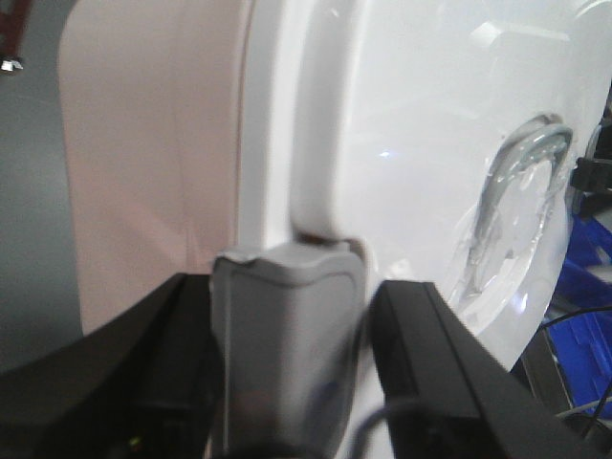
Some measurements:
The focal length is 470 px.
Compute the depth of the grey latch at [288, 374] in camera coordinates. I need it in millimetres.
About 95 mm
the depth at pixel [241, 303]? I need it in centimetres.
About 9.2 cm
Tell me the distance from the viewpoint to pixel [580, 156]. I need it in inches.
About 12.3 in
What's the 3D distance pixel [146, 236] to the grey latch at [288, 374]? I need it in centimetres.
About 7.3 cm
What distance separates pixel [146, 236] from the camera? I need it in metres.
About 0.147 m
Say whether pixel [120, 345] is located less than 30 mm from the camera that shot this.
No
